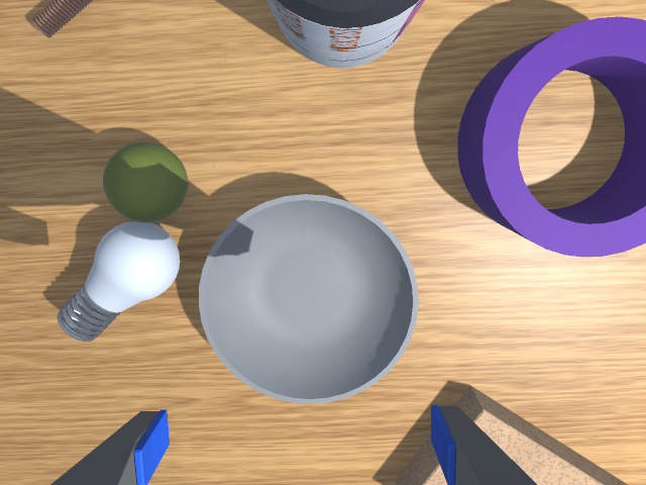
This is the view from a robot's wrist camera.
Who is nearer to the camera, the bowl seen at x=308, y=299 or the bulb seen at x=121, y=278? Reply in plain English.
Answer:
The bulb is closer.
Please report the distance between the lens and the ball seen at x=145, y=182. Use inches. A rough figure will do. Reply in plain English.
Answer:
Close to 10 inches.
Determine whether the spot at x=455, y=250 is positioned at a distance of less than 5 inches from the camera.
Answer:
No
